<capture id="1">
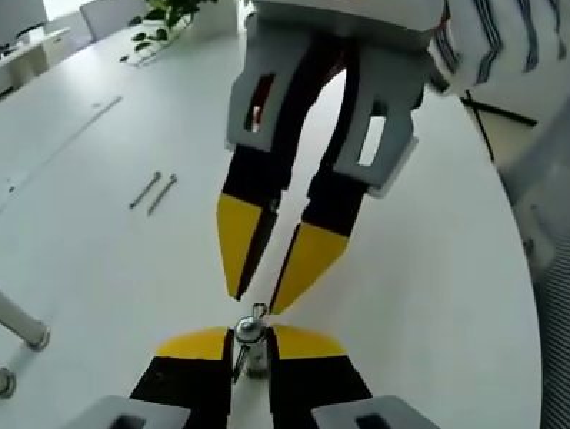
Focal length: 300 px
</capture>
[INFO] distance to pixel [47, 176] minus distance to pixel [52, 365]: 149 millimetres
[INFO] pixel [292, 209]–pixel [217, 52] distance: 516 millimetres
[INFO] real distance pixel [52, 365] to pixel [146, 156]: 246 millimetres
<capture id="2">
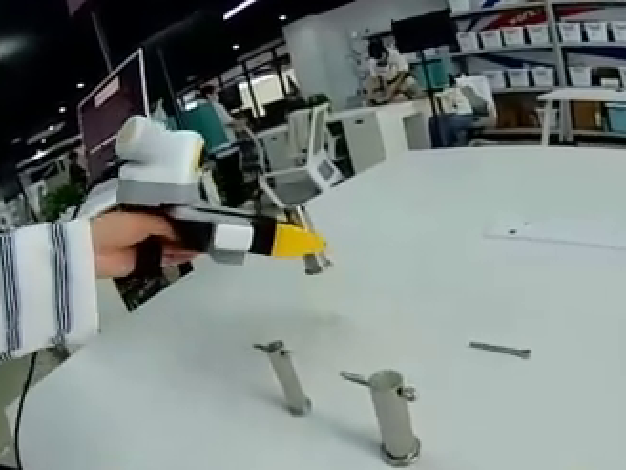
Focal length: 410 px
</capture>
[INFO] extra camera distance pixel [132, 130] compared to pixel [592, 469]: 136 millimetres
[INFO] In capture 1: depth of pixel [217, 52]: 598 millimetres
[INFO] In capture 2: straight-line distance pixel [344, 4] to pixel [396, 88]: 2516 millimetres
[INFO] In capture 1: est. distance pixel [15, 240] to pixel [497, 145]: 2485 millimetres
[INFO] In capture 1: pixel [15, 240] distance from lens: 225 millimetres
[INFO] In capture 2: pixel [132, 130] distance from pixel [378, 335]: 282 millimetres
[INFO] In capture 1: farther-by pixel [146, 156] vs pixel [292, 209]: 57 millimetres
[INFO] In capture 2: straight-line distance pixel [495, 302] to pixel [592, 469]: 204 millimetres
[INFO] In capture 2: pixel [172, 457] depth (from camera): 276 millimetres
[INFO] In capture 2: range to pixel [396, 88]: 4359 millimetres
